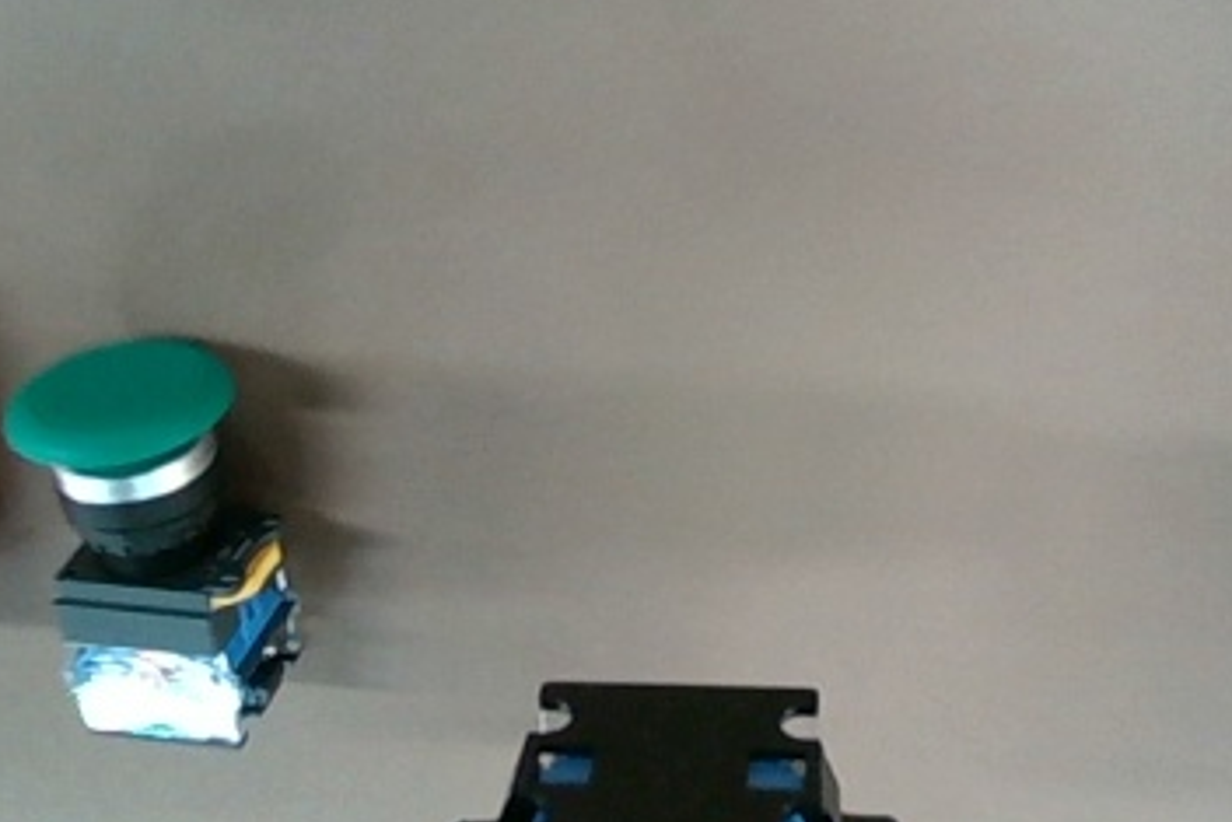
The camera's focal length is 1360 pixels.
- What's the minimum gripper opening that fits around the green button seen at column 106, row 411?
A: 4 centimetres
B: 6 centimetres
- A
- How far does the green button seen at column 106, row 411 lie from the point of view of this shot?
A: 24 centimetres
B: 77 centimetres
C: 43 centimetres
D: 138 centimetres
- A
